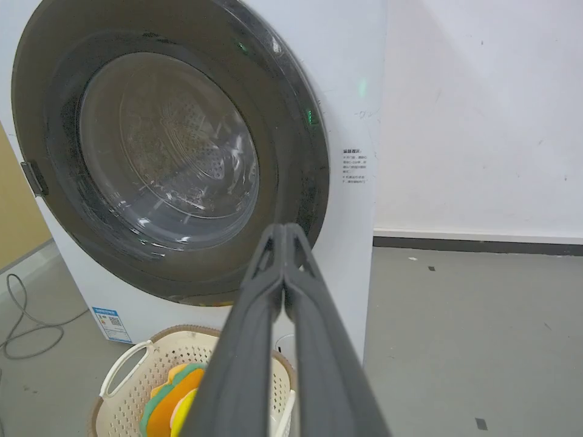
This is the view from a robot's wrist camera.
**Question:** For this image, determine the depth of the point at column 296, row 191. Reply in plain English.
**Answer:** The camera is separated from the point at column 296, row 191 by 0.374 m.

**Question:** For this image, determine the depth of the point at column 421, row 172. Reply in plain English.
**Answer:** The camera is separated from the point at column 421, row 172 by 0.874 m.

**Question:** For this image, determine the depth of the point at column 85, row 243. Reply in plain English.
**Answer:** The camera is separated from the point at column 85, row 243 by 0.507 m.

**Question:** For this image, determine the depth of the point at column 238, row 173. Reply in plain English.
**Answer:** The camera is separated from the point at column 238, row 173 by 0.476 m.

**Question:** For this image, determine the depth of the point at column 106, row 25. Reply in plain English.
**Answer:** The camera is separated from the point at column 106, row 25 by 0.326 m.

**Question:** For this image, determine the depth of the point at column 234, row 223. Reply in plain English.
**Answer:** The camera is separated from the point at column 234, row 223 by 0.489 m.

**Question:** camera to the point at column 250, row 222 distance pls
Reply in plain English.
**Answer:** The point at column 250, row 222 has a depth from the camera of 0.449 m.

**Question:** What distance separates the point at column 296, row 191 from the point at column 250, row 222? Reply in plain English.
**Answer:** A string stretched from the point at column 296, row 191 to the point at column 250, row 222 would measure 0.109 m.

